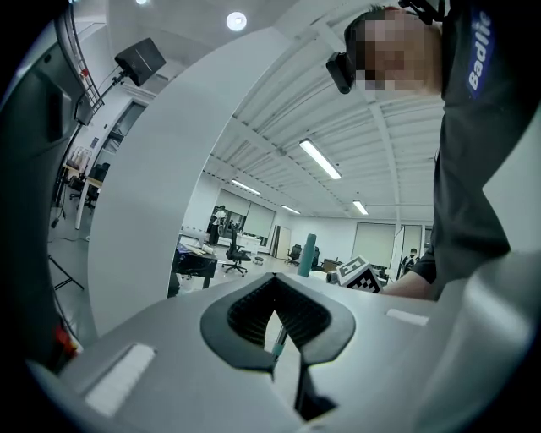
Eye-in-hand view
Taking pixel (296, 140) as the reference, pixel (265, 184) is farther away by 2.33 m.
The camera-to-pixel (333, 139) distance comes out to 1.84 m.
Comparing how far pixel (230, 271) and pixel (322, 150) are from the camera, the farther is pixel (230, 271).
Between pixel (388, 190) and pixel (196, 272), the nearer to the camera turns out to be pixel (196, 272).
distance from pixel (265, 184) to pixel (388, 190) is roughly 3.69 m
